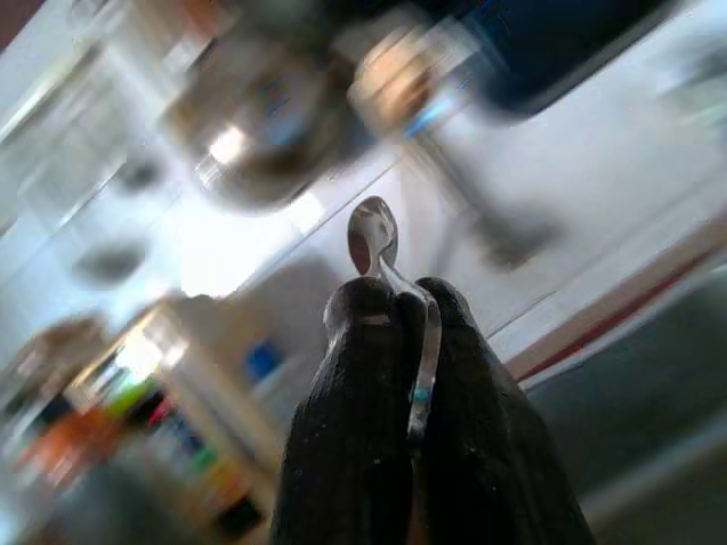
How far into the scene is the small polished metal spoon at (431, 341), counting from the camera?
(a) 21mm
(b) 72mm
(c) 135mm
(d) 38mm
b

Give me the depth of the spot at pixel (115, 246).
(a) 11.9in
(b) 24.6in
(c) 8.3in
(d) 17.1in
b

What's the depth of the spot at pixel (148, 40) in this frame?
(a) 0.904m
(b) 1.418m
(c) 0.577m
c

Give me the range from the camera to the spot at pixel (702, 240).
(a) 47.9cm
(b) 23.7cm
a

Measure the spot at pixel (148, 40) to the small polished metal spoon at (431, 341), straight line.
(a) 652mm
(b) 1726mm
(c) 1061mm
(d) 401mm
a

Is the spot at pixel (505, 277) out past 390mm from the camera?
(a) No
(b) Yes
b

